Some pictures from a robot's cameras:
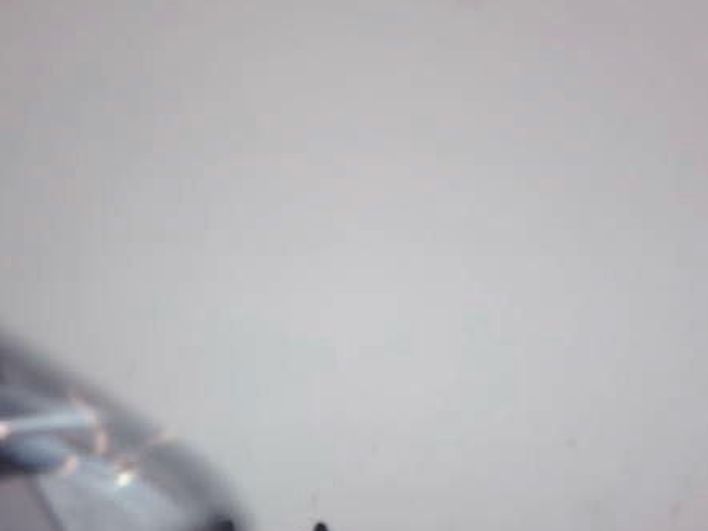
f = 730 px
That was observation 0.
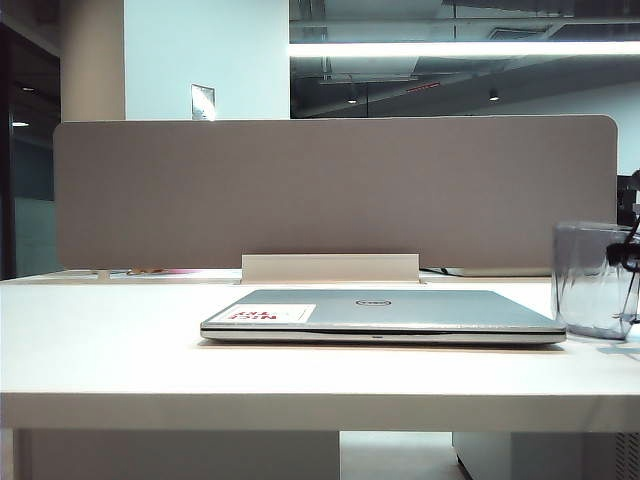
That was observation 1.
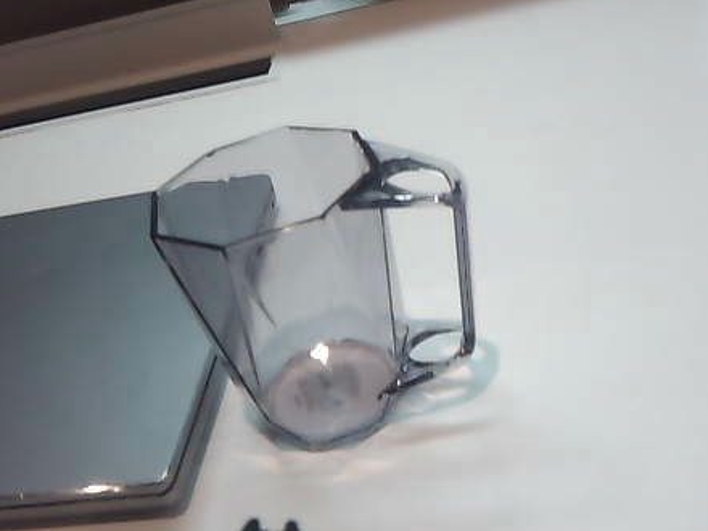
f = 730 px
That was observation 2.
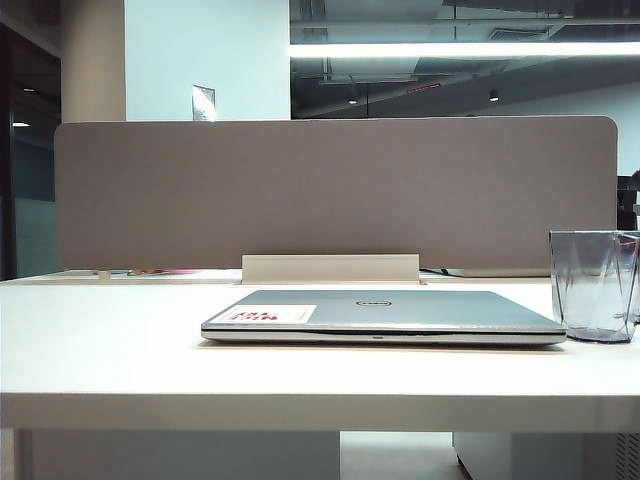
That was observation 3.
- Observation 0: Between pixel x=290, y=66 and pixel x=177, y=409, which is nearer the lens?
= pixel x=177, y=409
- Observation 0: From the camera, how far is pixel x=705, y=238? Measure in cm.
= 18.4
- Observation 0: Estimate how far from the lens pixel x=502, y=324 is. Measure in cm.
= 17.1
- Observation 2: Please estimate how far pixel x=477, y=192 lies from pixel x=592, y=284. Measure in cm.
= 10.3
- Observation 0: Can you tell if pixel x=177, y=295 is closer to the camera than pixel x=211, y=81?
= Yes
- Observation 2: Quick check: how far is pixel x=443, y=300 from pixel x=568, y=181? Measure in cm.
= 11.2
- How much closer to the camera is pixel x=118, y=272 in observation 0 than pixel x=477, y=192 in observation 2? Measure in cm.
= 22.0
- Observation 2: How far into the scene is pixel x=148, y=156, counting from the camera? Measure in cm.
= 55.5
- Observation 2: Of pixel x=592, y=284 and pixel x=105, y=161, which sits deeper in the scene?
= pixel x=105, y=161
